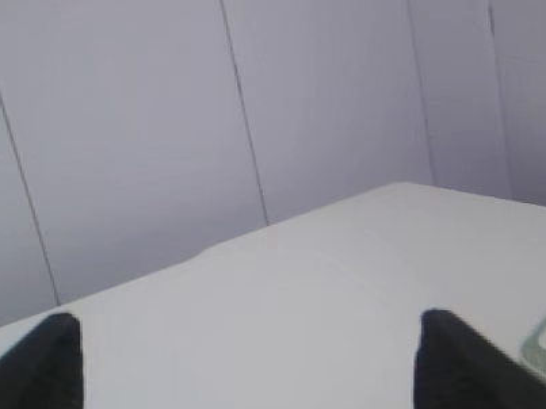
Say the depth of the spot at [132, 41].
Roughly 954 millimeters.

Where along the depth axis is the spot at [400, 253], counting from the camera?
Roughly 885 millimeters.

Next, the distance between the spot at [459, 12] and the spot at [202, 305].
Roughly 647 millimeters.

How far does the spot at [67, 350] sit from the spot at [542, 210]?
Roughly 926 millimeters.

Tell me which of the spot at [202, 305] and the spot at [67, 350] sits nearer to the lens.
The spot at [67, 350].

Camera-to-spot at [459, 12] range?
Roughly 1104 millimeters.

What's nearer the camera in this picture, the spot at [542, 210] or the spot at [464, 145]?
The spot at [542, 210].

